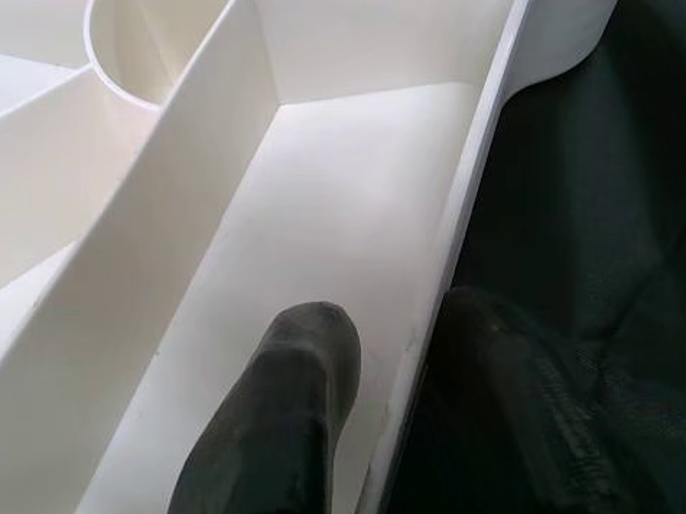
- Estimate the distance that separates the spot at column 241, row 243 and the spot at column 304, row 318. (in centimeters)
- 7.0cm.
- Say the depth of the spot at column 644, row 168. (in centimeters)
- 15.6cm.
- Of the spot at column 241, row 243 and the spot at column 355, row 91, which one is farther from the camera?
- The spot at column 355, row 91.
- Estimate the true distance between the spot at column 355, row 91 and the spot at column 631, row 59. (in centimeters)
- 8.3cm.
